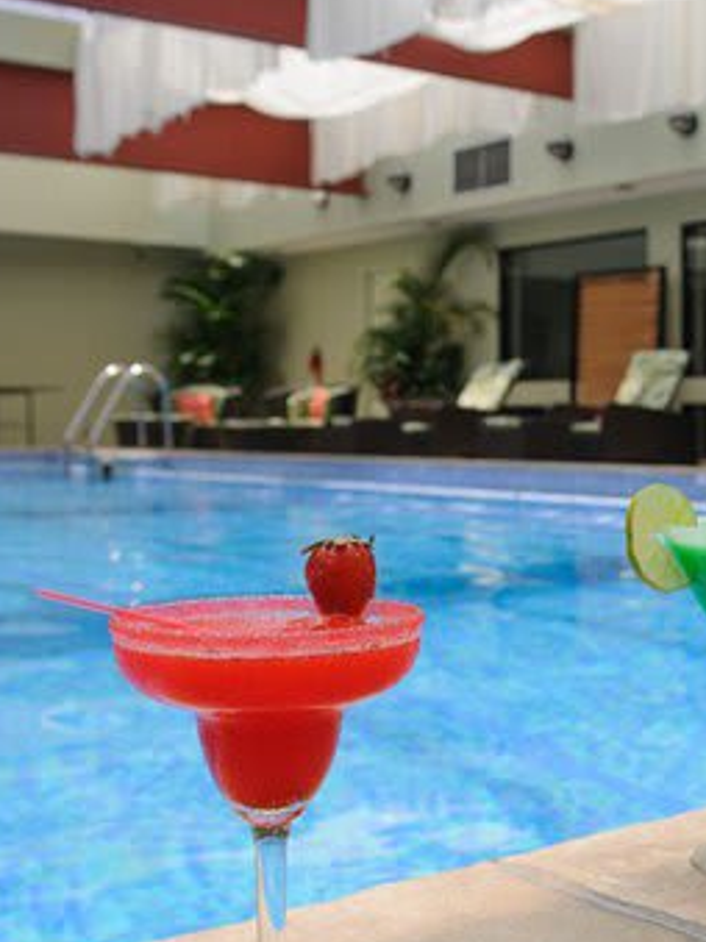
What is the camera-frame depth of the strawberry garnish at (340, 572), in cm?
89.6
